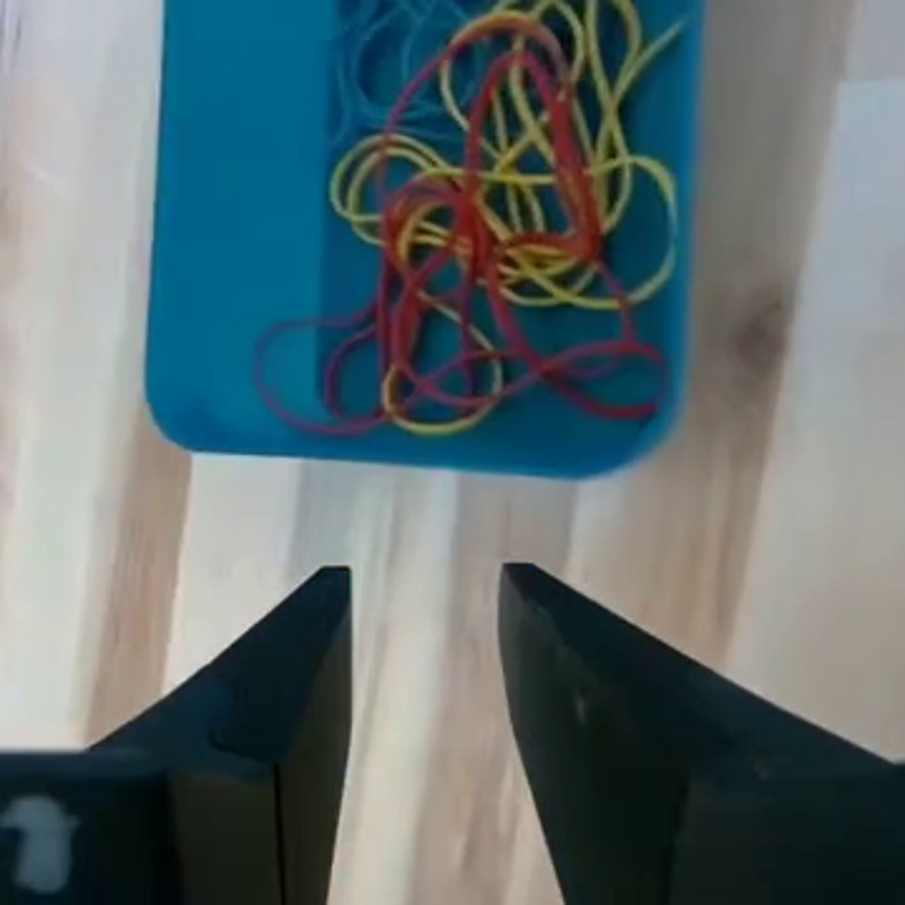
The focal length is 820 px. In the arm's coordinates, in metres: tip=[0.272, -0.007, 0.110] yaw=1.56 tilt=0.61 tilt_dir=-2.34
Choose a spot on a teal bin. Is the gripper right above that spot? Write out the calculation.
Teal bin: pixel (277, 91)
Where the gripper would land: (602, 554)
Offset right in the image ~ -0.083 m
Offset up in the image ~ 0.134 m
Image right, in the arm's axes = (cos(yaw), sin(yaw)) = (cos(1.56), sin(1.56)) = (0.011, 1.000)
Image up, in the arm's axes = (-sin(yaw), cos(yaw)) = (-1.000, 0.011)
Move = offset right * image right + offset up * image up = -0.083 * (0.011, 1.000) + 0.134 * (-1.000, 0.011) = (-0.135, -0.082) m
New position = tip + move = (0.272, -0.007) + (-0.135, -0.082) = (0.137, -0.089) m
Distance to move = sqrt((-0.135)**2 + (-0.082)**2) = 0.158 m
Lined up (within 0.02 m)? 0.158 >= 0.02, so no
